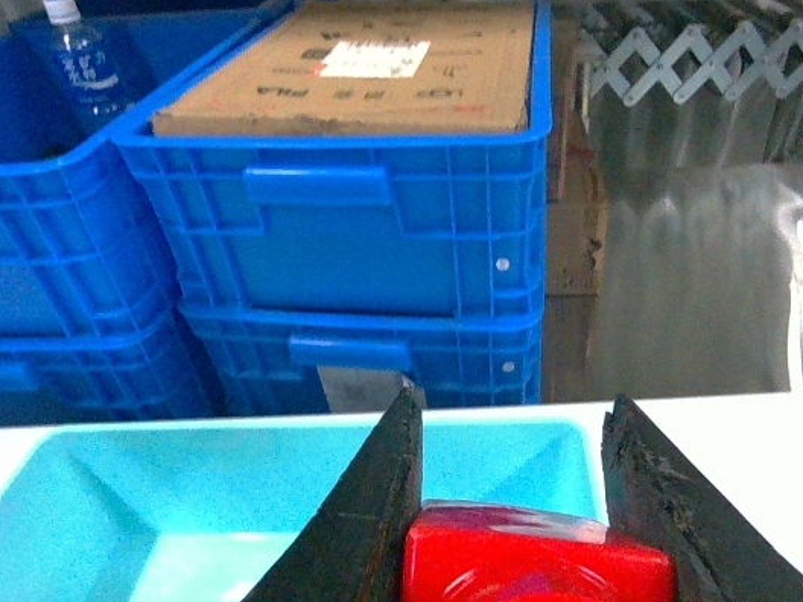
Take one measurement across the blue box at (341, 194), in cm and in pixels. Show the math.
True size ≈ 30.1 cm
Edges: (164, 229), (545, 156)
Size in the image = sqrt((545 - 164)^2 + (229 - 156)^2) = 388 px
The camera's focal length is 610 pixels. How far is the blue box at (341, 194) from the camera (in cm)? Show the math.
Distance = focal length * true size / size in the image = 610 * 30.1 / 388 = 47.3 cm
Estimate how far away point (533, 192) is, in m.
0.453
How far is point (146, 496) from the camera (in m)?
0.388
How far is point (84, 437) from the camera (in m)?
0.359
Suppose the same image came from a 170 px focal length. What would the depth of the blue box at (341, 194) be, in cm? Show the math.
Distance = focal length * true size / size in the image = 170 * 30.1 / 388 = 13.2 cm
